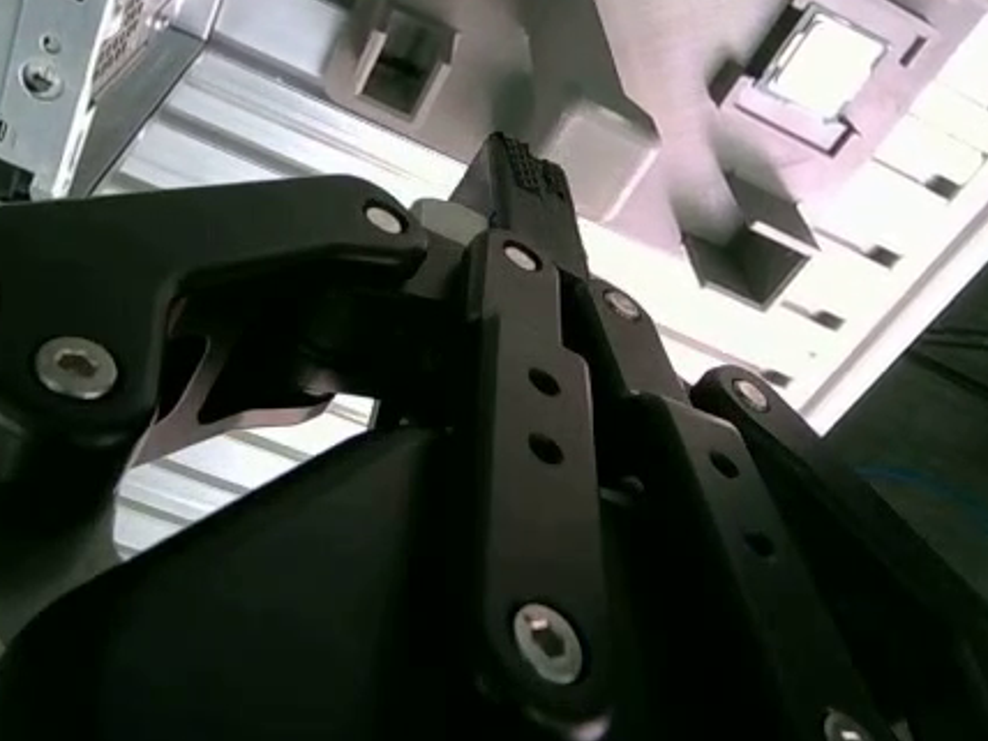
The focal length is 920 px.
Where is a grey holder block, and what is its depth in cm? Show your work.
Position in the image: (765, 255)
Opposite edges: (716, 289), (784, 199)
Size in pixels = sqrt((784 - 716)**2 + (289 - 199)**2) = 113 px
Real size ~ 4.9 cm
Distance from the camera = focal length * real size / size in pixels = 920 * 4.9 / 113 = 39.9 cm
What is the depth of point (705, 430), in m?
0.101
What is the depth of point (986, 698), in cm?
8.2
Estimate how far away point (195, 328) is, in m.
0.101
